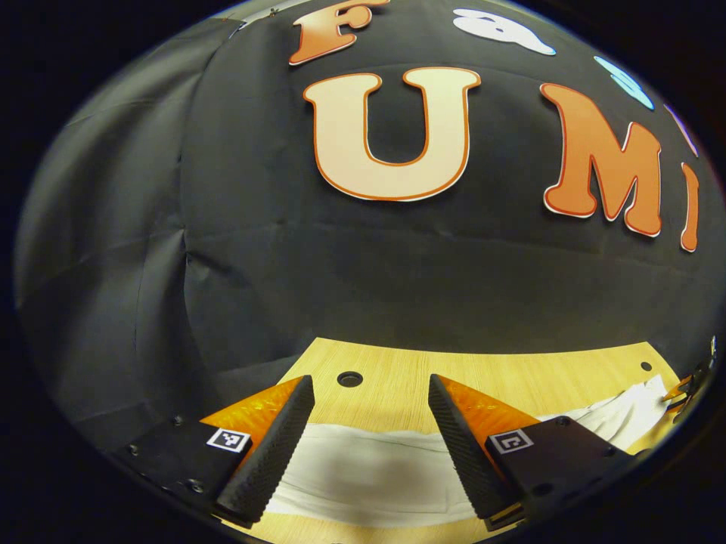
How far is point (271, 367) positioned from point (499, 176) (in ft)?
2.444

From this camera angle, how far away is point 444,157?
34.9 cm

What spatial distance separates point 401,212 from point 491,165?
0.192 m

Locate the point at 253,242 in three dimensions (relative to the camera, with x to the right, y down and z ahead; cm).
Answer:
(-24.6, -7.7, 50.3)

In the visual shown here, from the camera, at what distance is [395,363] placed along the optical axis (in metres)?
0.530

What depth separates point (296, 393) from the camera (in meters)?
0.118

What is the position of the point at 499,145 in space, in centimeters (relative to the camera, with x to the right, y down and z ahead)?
(22.9, -24.8, 31.1)

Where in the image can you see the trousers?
(634, 415)

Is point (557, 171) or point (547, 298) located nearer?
point (557, 171)

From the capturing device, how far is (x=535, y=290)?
0.404m

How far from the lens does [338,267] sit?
50.0cm

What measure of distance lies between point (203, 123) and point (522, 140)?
27.60 inches

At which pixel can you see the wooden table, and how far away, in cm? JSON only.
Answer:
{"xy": [532, 378], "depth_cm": 41.1}

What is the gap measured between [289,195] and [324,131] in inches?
6.46

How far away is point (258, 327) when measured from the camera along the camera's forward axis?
581mm

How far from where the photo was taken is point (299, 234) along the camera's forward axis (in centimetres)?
49.0

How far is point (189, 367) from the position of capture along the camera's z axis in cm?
46.7

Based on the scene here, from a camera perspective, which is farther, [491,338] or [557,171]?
[491,338]

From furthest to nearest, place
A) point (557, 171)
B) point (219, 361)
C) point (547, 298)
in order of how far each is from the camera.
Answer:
point (219, 361) → point (547, 298) → point (557, 171)
